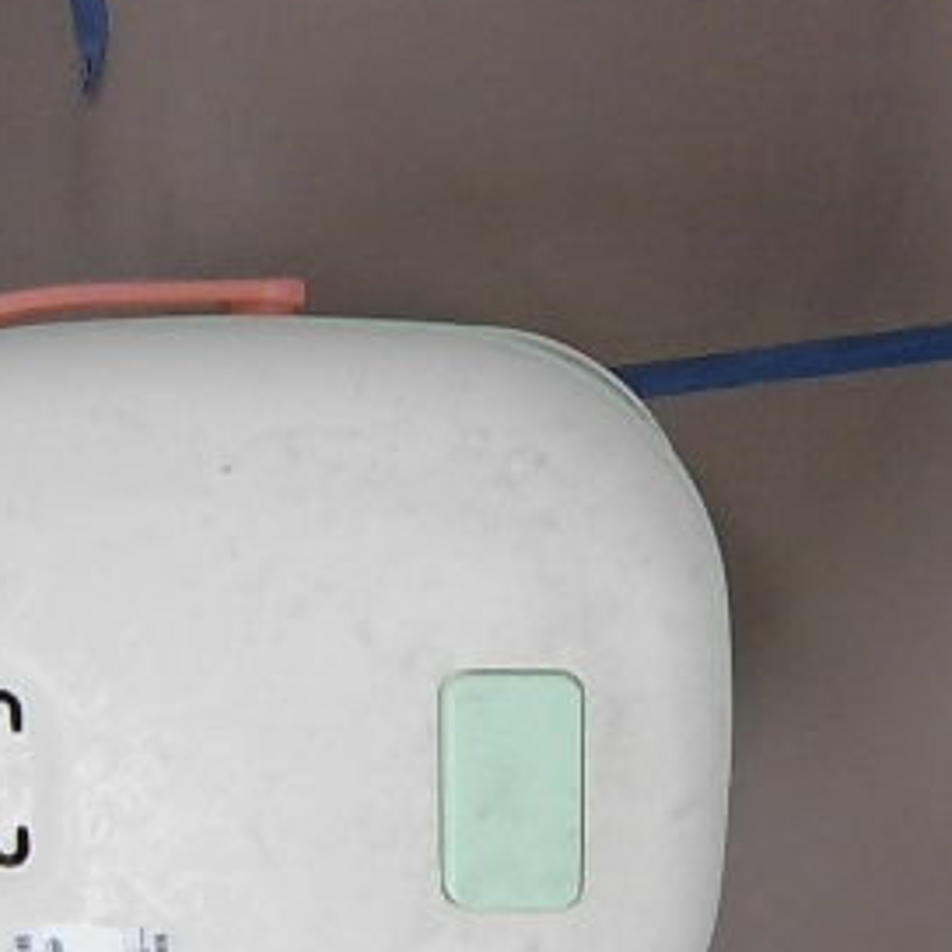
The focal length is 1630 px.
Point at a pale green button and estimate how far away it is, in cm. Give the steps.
Location: (509, 729)
Opposite edges: (511, 673), (511, 911)
Size in the image = 911 - 673 = 238 px
Physical size ≈ 4.4 cm
Depth = focal length × physical size / size in the image = 1630 × 4.4 / 238 = 30.1 cm
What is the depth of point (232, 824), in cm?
29.7
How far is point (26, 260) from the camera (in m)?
0.475
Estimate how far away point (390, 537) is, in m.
0.287
